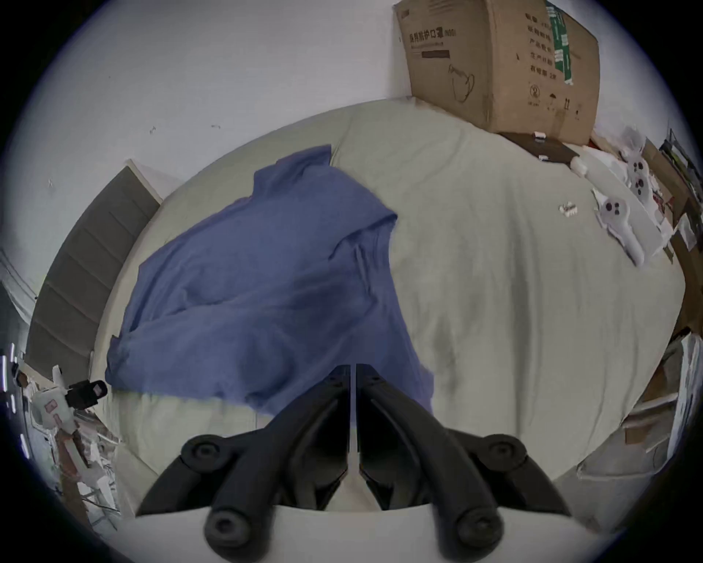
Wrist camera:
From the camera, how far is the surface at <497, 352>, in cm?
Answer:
About 14 centimetres
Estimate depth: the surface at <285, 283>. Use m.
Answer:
About 0.22 metres
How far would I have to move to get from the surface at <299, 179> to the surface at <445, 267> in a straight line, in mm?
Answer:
About 292 millimetres
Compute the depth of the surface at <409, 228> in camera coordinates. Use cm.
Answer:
About 23 centimetres
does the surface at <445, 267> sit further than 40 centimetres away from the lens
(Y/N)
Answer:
N
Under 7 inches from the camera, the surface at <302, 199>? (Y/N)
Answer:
N
